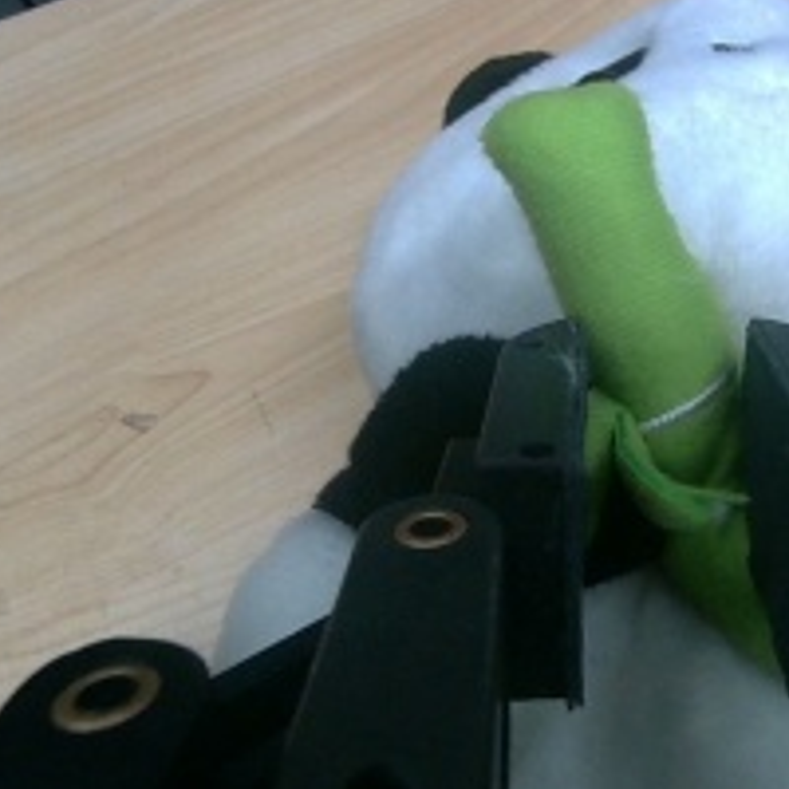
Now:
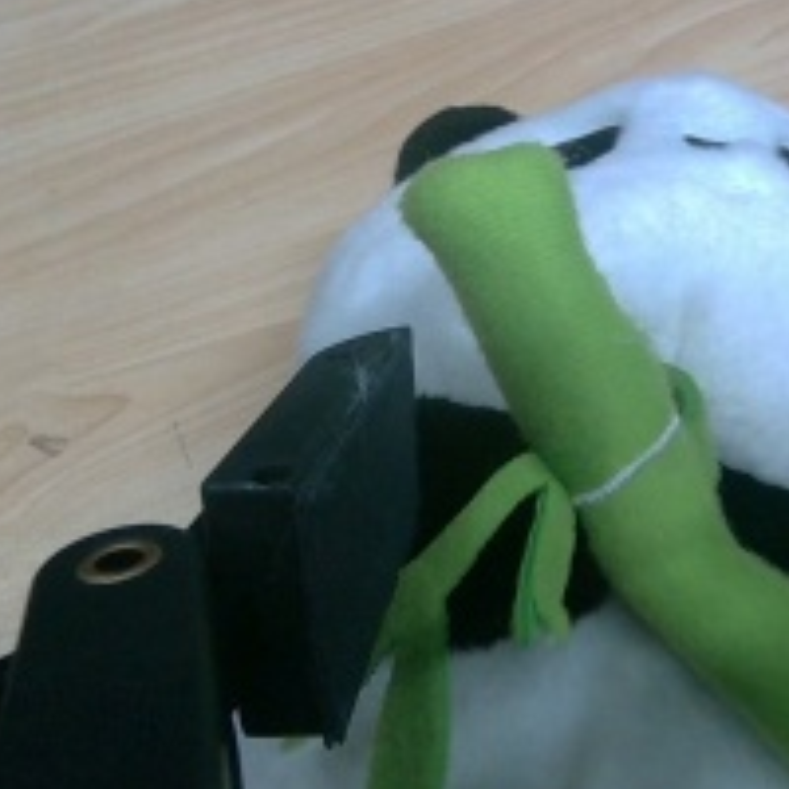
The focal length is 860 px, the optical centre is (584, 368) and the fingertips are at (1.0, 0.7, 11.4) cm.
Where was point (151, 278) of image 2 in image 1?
[223, 256]
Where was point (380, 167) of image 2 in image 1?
[436, 128]
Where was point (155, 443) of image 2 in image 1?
[238, 414]
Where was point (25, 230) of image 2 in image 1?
[104, 222]
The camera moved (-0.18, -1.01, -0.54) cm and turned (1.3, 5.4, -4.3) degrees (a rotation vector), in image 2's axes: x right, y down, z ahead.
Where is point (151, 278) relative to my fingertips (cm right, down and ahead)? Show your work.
Same point in image 1: (223, 256)
Lens distortion: small
With the camera's turn undone = (223, 256) rotated by (-1.3, -5.4, 4.3) degrees = (134, 240)
Parallax in y = 240 - 278 = -38 px
Pixels from centre = 240 - 368 = -128 px
Depth = (focal length * move down - pixels from centre * move ahead) / parallax = (860 * (-1.01) - (-128) * (-0.54)) / (-38) = (-868.6 - 69.12) / (-38) = -937.72 / (-38) = 24.7 cm
Right of the camera = (x - centre x) * depth / focal length = (151 - 584) * 24.7 / 860 = -12.4 cm
Down from the camera = (y - centre y) * depth / focal length = (278 - 368) * 24.7 / 860 = -2.6 cm
From the fingertips = (right, down, depth) - fingertips = (-12.4, -2.6, 24.7) - (1.0, 0.7, 11.4) = (-13.4, -3.3, 13.3) cm
Is that point where the fingertips would close? no
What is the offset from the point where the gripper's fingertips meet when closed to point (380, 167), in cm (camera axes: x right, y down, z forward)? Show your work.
Same point in image 1: (436, 128)
Lens distortion: small
With the camera's turn undone = (436, 128) rotated by (-1.3, -5.4, 4.3) degrees = (370, 131)
Parallax in y = 131 - 167 = -36 px
Pixels from centre = 131 - 368 = -237 px
Depth = (focal length * move down - pixels from centre * move ahead) / parallax = (860 * (-1.01) - (-237) * (-0.54)) / (-36) = (-868.6 - 127.98) / (-36) = -996.58 / (-36) = 27.7 cm
Right of the camera = (x - centre x) * depth / focal length = (380 - 584) * 27.7 / 860 = -6.6 cm
Down from the camera = (y - centre y) * depth / focal length = (167 - 368) * 27.7 / 860 = -6.5 cm
From the fingertips = (right, down, depth) - fingertips = (-6.6, -6.5, 27.7) - (1.0, 0.7, 11.4) = (-7.6, -7.2, 16.3) cm
Is that point where the fingertips would close? no
